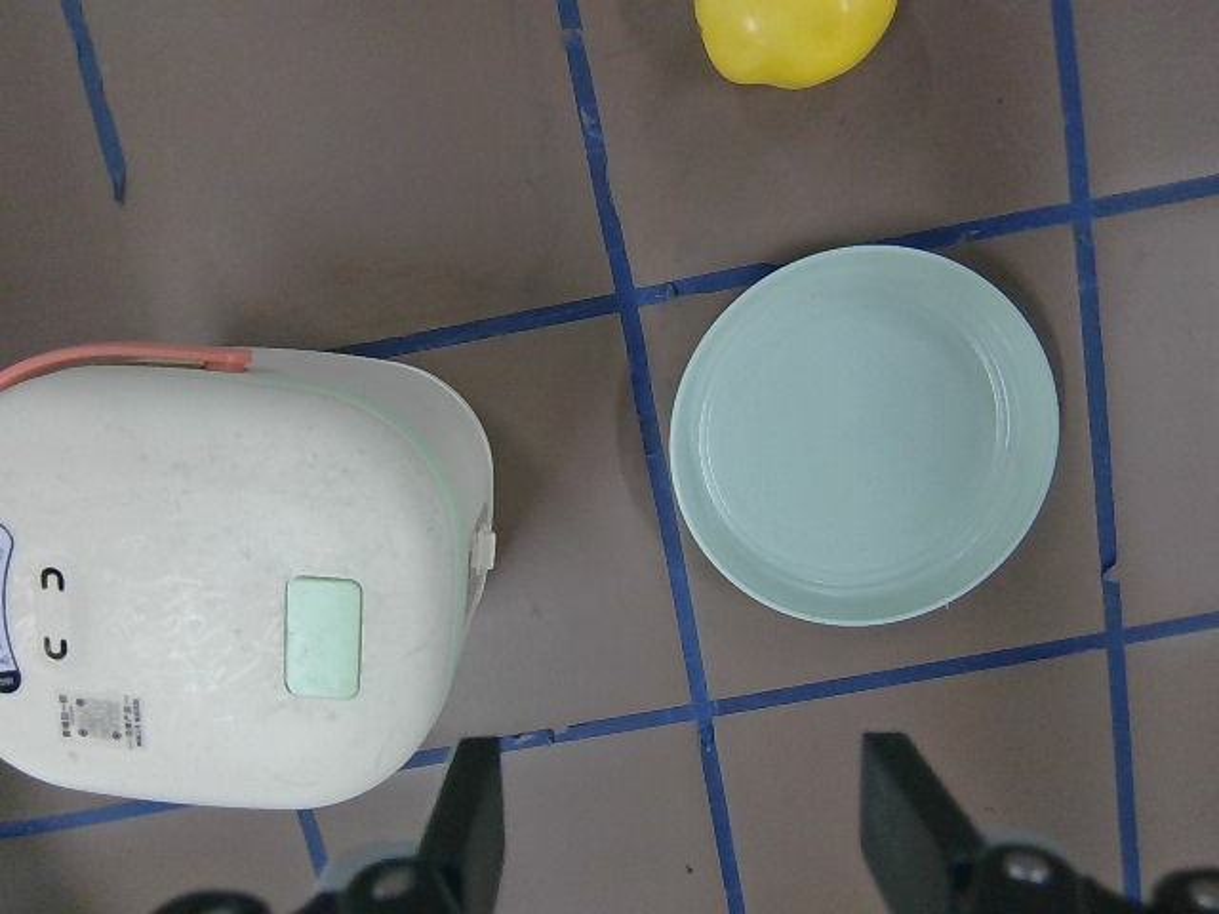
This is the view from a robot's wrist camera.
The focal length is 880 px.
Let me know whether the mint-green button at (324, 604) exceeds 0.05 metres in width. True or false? False
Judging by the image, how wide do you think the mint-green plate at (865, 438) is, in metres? Approx. 0.205 metres
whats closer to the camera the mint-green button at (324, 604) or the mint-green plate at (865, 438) The mint-green button
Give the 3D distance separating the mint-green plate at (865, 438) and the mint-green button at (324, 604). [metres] Approx. 0.295 metres
